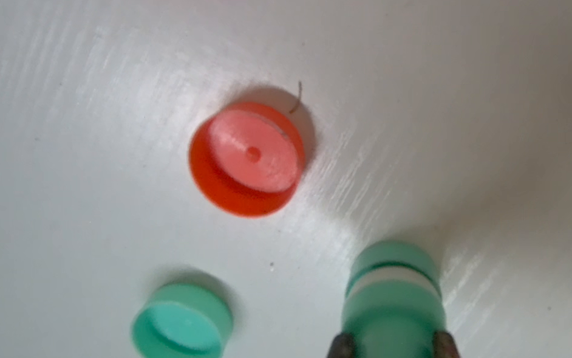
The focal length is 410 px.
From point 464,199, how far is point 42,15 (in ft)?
0.35

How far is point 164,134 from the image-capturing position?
111 mm

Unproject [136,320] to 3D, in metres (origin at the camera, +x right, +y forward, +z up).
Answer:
(-0.039, 0.136, -0.036)

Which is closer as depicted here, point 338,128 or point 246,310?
point 338,128

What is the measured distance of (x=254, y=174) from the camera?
108mm

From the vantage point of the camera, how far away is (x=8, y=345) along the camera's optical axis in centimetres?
15.6

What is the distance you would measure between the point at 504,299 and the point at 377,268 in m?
0.04

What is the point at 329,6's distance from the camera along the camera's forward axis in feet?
0.29

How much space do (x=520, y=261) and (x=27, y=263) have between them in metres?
0.14

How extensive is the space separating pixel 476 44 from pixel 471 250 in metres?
0.05

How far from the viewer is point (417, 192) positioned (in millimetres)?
102

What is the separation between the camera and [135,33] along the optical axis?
10.1cm

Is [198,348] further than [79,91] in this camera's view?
Yes

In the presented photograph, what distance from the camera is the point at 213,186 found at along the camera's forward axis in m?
0.11

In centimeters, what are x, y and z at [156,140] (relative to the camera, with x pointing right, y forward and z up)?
(-3.0, 11.2, 1.0)

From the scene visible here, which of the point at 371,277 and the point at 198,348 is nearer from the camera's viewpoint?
the point at 371,277

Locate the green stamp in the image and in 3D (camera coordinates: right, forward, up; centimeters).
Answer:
(394,296), at (2.5, 9.2, -2.5)

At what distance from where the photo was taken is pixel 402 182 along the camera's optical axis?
0.10m
